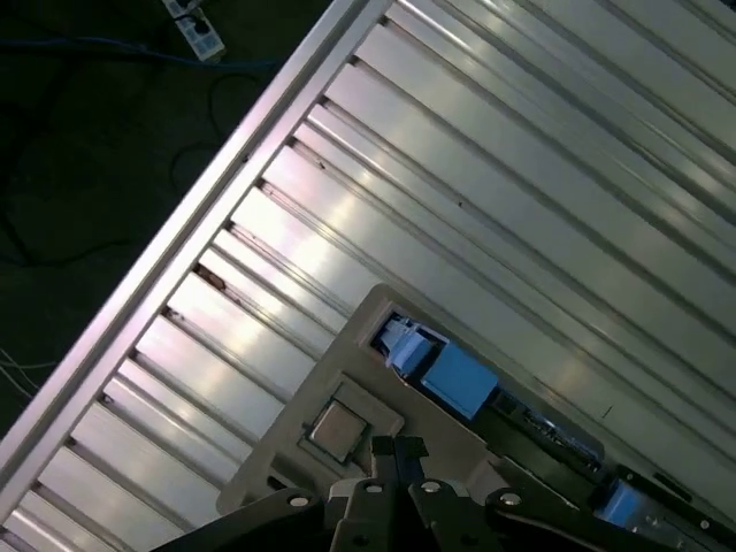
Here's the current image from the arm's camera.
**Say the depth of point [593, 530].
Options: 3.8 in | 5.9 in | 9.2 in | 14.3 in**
3.8 in

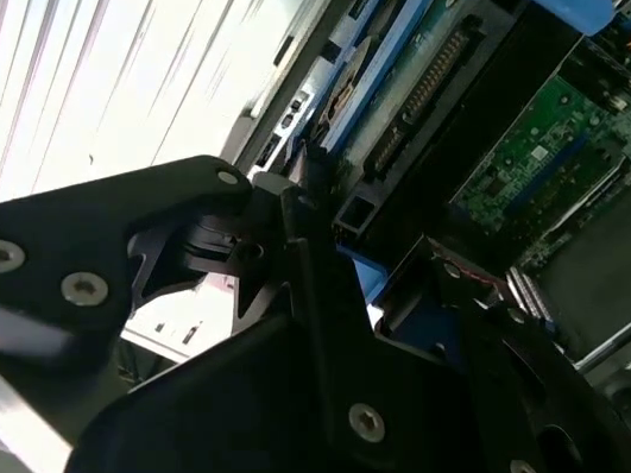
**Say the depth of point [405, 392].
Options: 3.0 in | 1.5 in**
3.0 in

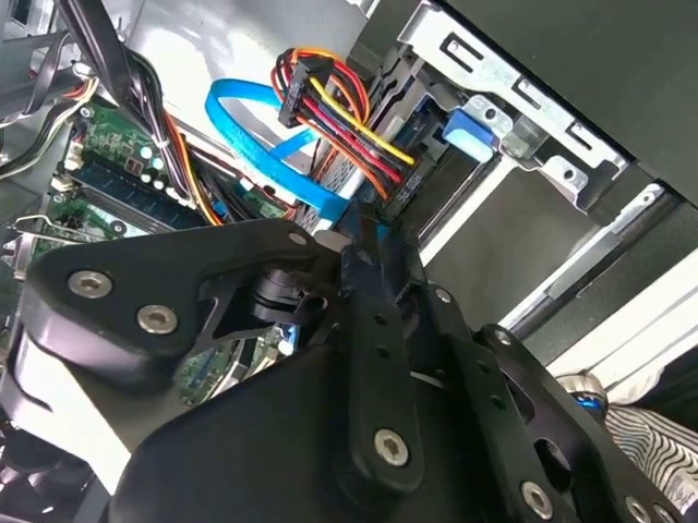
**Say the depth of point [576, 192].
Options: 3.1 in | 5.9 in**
5.9 in

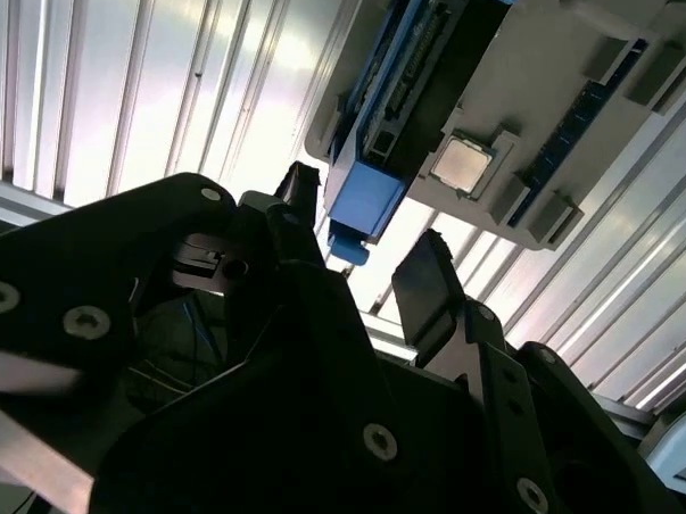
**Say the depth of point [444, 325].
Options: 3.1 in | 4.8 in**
4.8 in

